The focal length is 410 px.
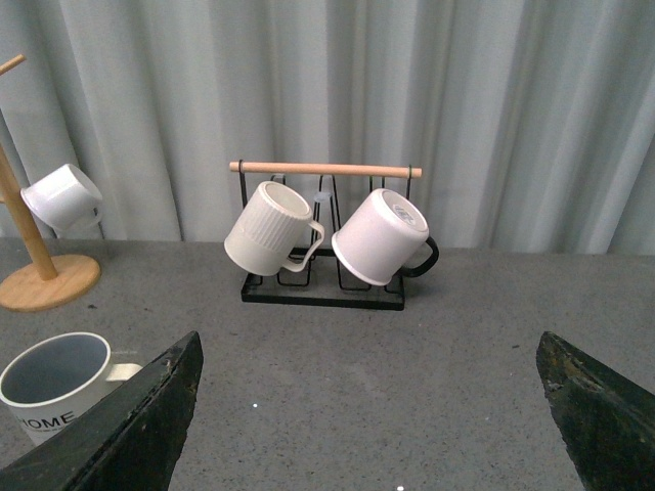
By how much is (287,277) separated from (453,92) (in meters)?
0.378

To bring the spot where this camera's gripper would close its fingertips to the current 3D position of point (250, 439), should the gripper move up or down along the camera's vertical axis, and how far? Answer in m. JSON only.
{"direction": "down", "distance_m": 0.158}

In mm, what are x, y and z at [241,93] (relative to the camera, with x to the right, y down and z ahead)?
(-126, -226, 585)

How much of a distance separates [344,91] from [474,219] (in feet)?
0.983

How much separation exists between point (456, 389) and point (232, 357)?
10.04 inches

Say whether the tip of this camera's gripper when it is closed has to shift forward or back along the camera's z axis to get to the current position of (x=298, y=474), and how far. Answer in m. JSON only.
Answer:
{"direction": "forward", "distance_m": 0.256}

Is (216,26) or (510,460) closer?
(510,460)

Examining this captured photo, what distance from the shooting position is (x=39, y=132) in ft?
1.980

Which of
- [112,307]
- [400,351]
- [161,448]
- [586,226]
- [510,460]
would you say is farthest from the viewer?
[586,226]

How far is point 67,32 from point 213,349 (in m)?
0.475

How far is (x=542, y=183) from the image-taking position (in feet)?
2.138

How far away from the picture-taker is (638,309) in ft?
1.832

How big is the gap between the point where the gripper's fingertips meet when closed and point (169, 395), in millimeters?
45

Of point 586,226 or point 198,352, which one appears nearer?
point 198,352

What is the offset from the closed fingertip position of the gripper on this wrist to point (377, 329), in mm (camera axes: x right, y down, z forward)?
(54, 79, 419)

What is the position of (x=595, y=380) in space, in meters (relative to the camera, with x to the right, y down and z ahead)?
(0.053, 0.026, 0.079)

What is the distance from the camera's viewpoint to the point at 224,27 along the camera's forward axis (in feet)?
1.753

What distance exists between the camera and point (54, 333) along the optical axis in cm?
51.2

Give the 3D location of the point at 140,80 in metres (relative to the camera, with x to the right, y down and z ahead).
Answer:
(-0.266, -0.242, 0.573)

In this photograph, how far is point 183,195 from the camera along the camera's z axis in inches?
27.16

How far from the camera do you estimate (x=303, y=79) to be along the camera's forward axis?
58.2 cm

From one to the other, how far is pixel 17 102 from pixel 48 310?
301 mm

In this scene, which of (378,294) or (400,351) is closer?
(400,351)

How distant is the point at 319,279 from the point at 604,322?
0.388 meters

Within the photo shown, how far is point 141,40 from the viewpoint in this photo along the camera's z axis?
556 millimetres

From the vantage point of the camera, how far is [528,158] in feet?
2.160

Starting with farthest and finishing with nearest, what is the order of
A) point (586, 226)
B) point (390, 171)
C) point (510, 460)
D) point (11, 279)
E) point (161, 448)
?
point (586, 226) → point (11, 279) → point (390, 171) → point (510, 460) → point (161, 448)
